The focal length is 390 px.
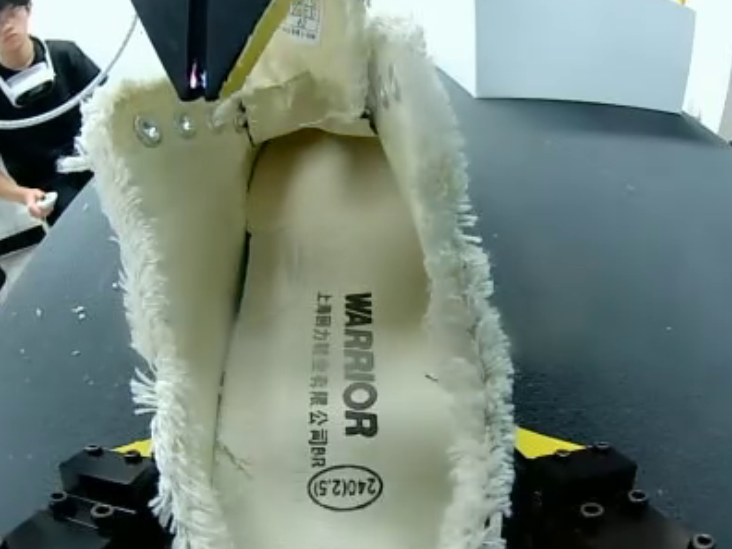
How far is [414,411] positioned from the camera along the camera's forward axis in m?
0.092

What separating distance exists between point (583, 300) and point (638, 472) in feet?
0.249

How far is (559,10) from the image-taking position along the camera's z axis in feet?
0.872

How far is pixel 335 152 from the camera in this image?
0.157 metres

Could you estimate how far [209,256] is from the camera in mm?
108

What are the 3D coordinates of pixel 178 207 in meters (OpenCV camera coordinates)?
(-0.050, -0.018, 0.095)

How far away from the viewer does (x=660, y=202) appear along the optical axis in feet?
0.644

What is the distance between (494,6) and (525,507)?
0.357m

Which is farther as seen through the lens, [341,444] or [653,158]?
[653,158]

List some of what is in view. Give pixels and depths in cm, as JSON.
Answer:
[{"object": "insole", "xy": [333, 390], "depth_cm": 9.9}]

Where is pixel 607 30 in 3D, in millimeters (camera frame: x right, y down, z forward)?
(240, -244, 275)

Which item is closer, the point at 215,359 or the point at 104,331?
the point at 215,359

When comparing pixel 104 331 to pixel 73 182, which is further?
pixel 73 182

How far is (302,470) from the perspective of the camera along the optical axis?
8.3 cm

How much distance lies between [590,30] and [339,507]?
41.9cm

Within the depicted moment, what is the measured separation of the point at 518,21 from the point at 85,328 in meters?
0.394

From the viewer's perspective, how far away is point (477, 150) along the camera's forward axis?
24.8 centimetres

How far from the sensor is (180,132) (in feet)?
0.339
